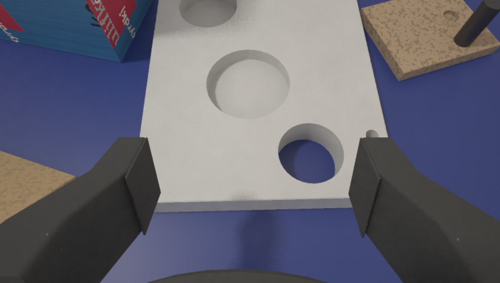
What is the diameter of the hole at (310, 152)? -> Around 3 centimetres.
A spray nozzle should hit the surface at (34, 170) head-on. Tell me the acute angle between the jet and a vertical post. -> Around 41 deg.
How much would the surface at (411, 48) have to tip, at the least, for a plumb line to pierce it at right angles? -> Around 0 deg.
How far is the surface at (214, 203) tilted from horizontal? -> Around 88 deg.
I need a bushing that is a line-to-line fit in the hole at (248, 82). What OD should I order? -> Around 5 centimetres.
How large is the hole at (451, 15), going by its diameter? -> Around 1 centimetre.
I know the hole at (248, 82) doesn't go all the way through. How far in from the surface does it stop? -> Around 1 centimetre.
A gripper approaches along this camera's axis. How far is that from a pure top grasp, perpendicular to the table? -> Around 25 deg.
